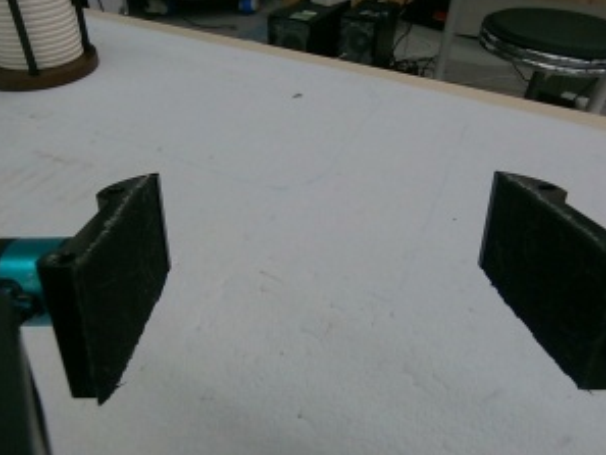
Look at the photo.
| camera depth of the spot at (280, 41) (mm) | 1572 |
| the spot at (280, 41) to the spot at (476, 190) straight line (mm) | 1453 |
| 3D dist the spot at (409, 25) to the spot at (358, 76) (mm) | 2411 |
